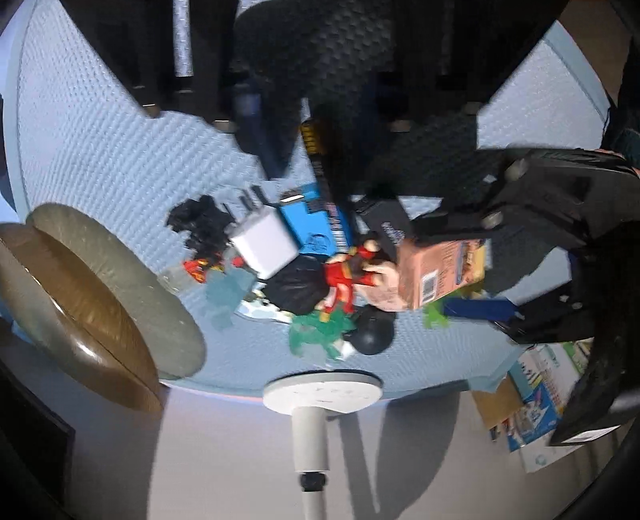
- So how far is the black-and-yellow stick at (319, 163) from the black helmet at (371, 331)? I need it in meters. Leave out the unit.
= 0.123
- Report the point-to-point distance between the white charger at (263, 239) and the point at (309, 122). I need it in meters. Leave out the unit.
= 0.059
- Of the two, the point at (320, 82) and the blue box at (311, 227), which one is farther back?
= blue box at (311, 227)
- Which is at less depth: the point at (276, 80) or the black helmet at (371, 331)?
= point at (276, 80)
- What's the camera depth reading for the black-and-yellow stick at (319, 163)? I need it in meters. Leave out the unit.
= 0.105
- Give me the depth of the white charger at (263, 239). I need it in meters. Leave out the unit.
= 0.120
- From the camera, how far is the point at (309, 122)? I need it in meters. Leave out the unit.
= 0.098
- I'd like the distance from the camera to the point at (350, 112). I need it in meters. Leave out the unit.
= 0.114
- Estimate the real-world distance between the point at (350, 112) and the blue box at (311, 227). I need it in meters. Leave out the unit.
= 0.065
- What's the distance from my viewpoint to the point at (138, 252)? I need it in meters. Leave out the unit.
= 0.149
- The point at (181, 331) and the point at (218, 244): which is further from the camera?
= point at (181, 331)
